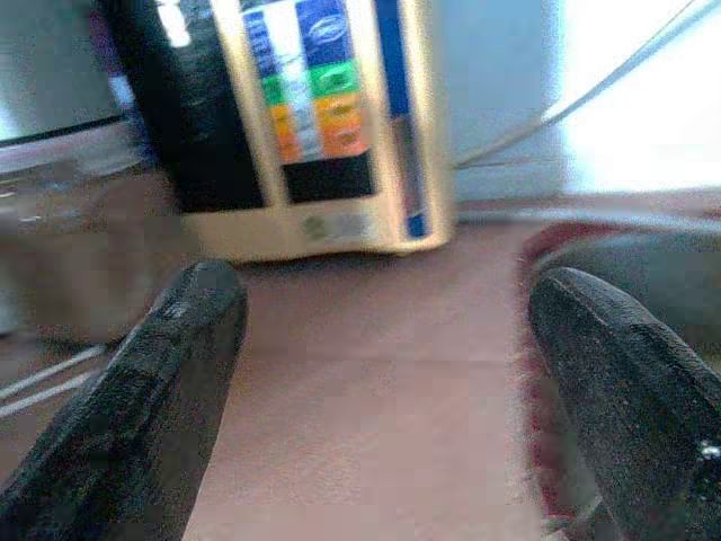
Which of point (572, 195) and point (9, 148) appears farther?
point (572, 195)

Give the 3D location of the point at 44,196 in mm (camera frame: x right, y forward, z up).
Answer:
(-199, 281, 45)

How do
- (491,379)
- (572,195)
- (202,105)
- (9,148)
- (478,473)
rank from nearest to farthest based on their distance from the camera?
(478,473), (491,379), (9,148), (202,105), (572,195)

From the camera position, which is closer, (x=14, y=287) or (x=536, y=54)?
(x=14, y=287)

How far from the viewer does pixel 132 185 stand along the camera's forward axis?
31.5 cm

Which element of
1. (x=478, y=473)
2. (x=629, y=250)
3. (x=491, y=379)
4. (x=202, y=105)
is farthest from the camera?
(x=629, y=250)

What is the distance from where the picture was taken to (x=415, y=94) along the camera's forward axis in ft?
0.975

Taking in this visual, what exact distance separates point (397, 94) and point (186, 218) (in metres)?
0.201

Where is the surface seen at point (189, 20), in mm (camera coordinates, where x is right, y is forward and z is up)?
(-118, 305, 168)

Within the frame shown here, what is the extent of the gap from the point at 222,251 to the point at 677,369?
1.179ft

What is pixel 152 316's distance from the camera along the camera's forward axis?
0.076 metres

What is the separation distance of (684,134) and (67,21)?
0.507 metres

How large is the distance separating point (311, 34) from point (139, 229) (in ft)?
0.585

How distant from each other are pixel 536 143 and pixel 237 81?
0.936ft

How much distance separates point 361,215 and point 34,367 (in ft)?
0.832

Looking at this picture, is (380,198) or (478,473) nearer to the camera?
(478,473)

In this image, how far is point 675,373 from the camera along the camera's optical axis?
0.213 ft

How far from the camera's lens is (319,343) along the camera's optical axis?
0.961 feet

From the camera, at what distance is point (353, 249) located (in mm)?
356

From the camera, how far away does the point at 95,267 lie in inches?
11.70

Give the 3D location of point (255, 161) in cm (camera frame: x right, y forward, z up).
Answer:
(-8.2, 33.9, 8.0)

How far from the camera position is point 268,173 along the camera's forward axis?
0.340 m

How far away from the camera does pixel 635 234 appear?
0.374 meters
